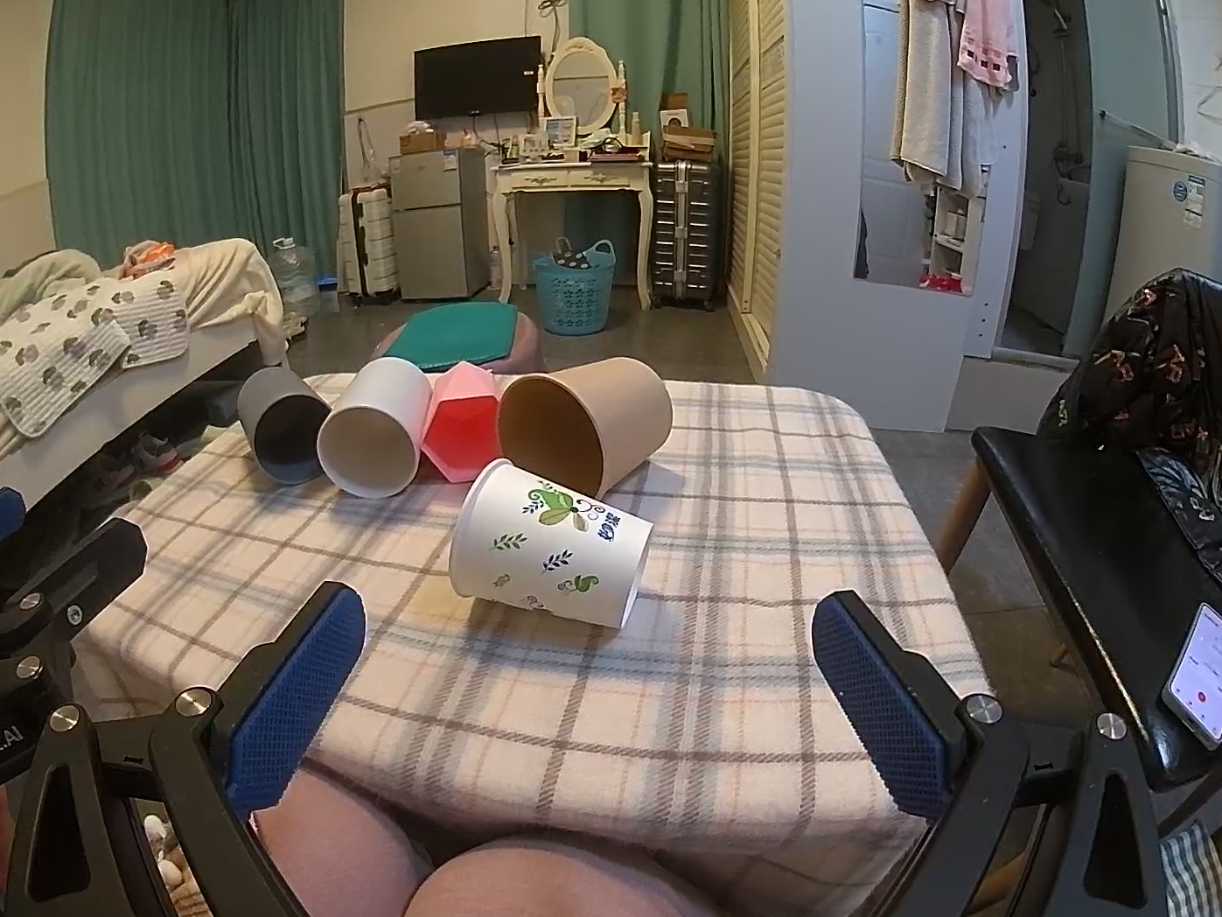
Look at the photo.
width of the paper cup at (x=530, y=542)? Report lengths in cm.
5.8 cm.
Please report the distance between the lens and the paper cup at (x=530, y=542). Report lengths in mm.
230 mm.
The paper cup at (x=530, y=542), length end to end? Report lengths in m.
0.084 m.
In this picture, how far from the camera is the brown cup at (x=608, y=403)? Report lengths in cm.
30.7 cm.
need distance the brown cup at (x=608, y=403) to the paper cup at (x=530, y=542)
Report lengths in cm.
10.6 cm.
